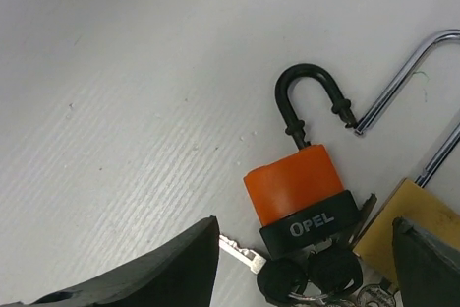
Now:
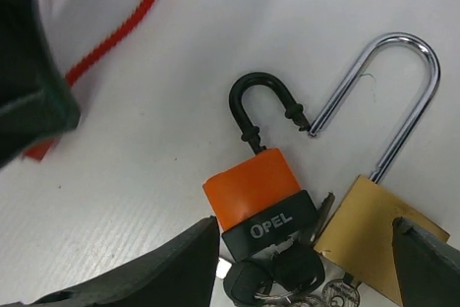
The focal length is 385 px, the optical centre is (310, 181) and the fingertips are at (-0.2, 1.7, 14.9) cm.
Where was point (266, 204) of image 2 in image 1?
[308, 202]
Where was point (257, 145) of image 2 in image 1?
[301, 139]
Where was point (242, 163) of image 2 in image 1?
[284, 158]
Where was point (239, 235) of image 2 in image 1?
[277, 232]
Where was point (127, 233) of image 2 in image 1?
[163, 220]
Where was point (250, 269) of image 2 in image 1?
[285, 267]
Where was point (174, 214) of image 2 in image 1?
[212, 205]
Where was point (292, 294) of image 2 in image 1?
[327, 297]
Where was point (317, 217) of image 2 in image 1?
[358, 219]
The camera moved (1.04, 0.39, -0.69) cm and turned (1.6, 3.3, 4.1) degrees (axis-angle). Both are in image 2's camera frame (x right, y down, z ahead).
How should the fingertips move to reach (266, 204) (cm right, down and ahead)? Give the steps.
In image 1: (308, 202)
Lens distortion: small
Without the rotation = (308, 202) rotated by (-1.6, -3.3, -4.1) degrees = (288, 214)
Shift in x = 288 - 266 = 22 px
Pixels from centre = 288 - 310 = -22 px
Depth = (focal length * move right - pixels from centre * move ahead) / shift = (385 * 1.04 - (-22) * (-0.69)) / 22 = (400.4 - 15.18) / 22 = 385.22 / 22 = 17.5 cm
Right of the camera = (x - centre x) * depth / focal length = (266 - 310) * 17.5 / 385 = -2.0 cm
Down from the camera = (y - centre y) * depth / focal length = (204 - 181) * 17.5 / 385 = 1.0 cm
Offset = (right, down, depth) - fingertips = (-2.0, 1.0, 17.5) - (-0.2, 1.7, 14.9) = (-1.8, -0.7, 2.6) cm
Is that point where the fingertips would close? no
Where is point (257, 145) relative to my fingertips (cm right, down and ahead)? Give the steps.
In image 1: (301, 139)
Lens distortion: small
Without the rotation = (301, 139) rotated by (-1.6, -3.3, -4.1) degrees = (276, 151)
Shift in x = 276 - 257 = 19 px
Pixels from centre = 276 - 310 = -34 px
Depth = (focal length * move right - pixels from centre * move ahead) / shift = (385 * 1.04 - (-34) * (-0.69)) / 19 = (400.4 - 23.46) / 19 = 376.94 / 19 = 19.8 cm
Right of the camera = (x - centre x) * depth / focal length = (257 - 310) * 19.8 / 385 = -2.7 cm
Down from the camera = (y - centre y) * depth / focal length = (145 - 181) * 19.8 / 385 = -1.9 cm
Offset = (right, down, depth) - fingertips = (-2.7, -1.9, 19.8) - (-0.2, 1.7, 14.9) = (-2.5, -3.6, 4.9) cm
Is that point where the fingertips would close? no
